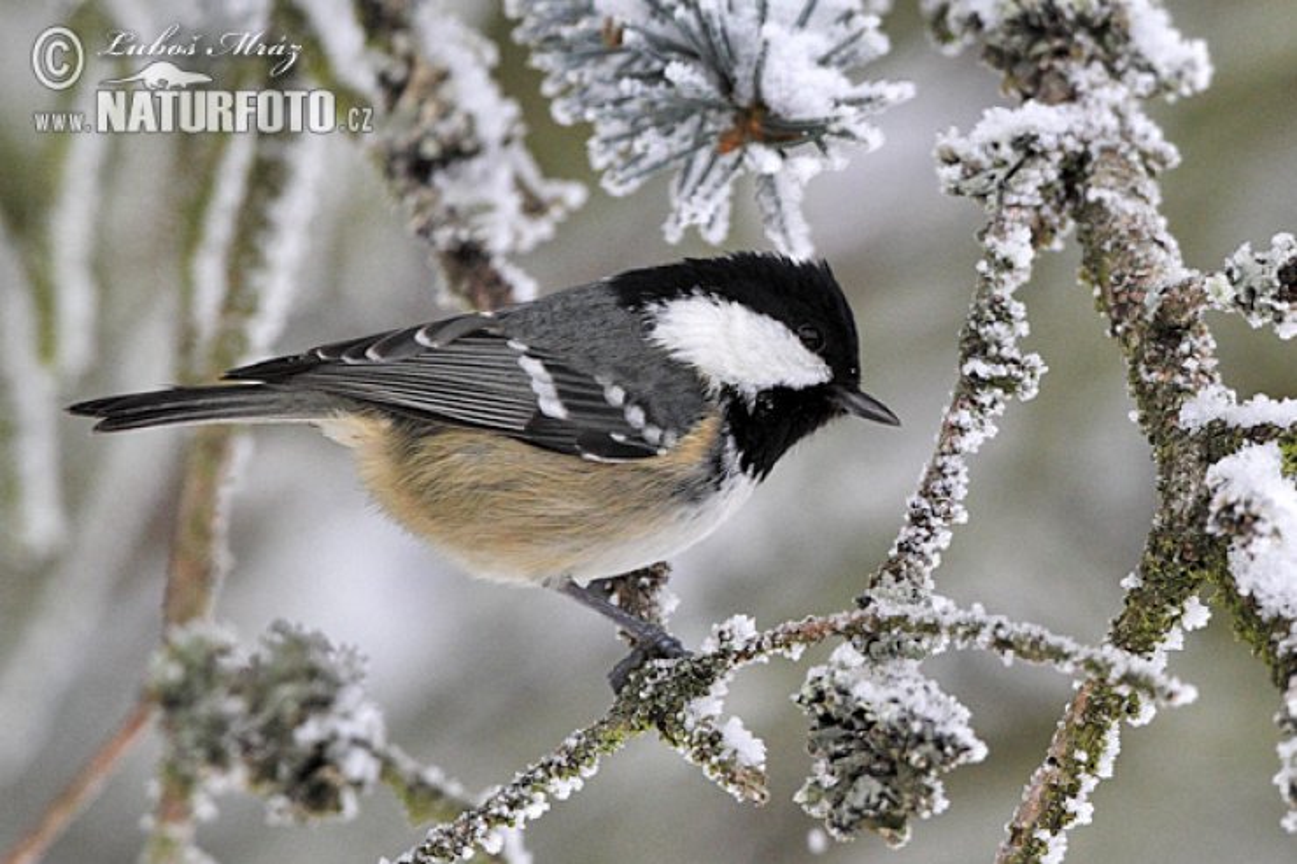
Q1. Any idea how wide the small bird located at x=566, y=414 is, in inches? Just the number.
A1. 1.6

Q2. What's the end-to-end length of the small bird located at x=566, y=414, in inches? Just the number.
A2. 4.0

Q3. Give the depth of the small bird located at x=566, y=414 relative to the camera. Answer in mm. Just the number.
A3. 264

